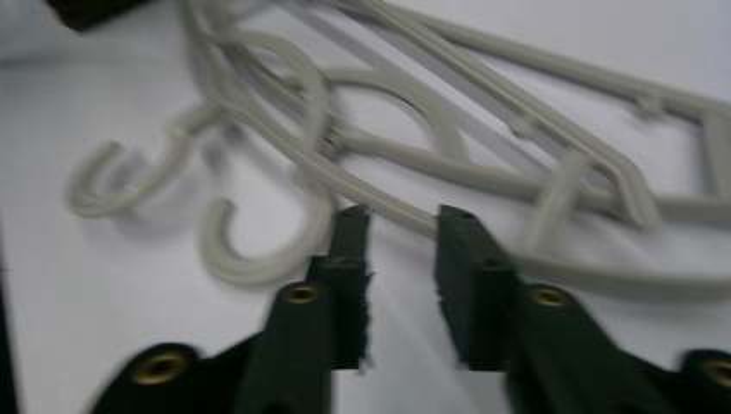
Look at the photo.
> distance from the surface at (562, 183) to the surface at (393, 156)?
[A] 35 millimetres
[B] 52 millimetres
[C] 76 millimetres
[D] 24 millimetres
C
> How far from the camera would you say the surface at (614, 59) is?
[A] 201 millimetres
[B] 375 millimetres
A
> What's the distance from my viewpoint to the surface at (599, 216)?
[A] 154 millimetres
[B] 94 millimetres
A
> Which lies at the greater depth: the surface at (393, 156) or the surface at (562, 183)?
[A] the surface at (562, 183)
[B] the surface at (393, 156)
B
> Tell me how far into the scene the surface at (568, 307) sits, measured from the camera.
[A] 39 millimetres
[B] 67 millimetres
B
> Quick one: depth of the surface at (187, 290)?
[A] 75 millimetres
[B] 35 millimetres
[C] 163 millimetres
C
